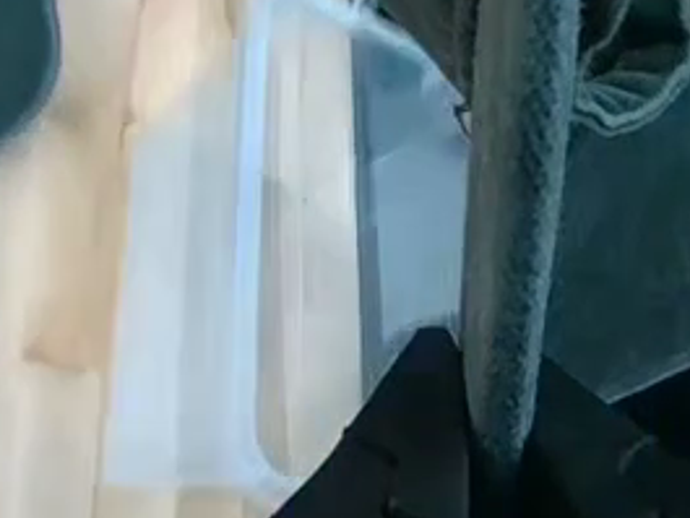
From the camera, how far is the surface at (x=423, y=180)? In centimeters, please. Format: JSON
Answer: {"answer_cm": 61.9}
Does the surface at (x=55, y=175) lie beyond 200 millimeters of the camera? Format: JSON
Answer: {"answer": true}
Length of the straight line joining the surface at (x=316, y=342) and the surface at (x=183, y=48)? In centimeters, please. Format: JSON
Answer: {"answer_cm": 23.0}
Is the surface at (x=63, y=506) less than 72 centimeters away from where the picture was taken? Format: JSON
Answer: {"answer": true}
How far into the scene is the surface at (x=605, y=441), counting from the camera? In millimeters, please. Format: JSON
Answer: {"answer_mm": 74}
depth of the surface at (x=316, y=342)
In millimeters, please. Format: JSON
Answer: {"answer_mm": 544}
